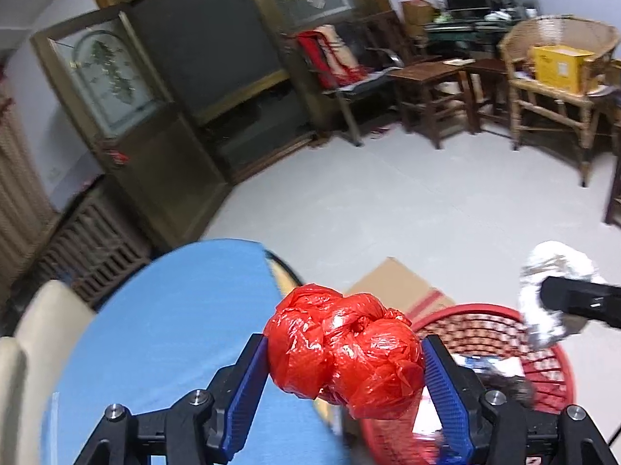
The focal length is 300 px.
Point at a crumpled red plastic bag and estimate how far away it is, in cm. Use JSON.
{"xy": [343, 362], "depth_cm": 10.5}
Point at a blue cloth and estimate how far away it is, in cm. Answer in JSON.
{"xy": [174, 319], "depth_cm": 50.6}
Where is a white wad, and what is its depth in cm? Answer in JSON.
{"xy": [555, 265], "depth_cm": 13.9}
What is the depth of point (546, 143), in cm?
140.3
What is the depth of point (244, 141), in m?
2.554
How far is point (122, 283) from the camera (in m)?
1.940
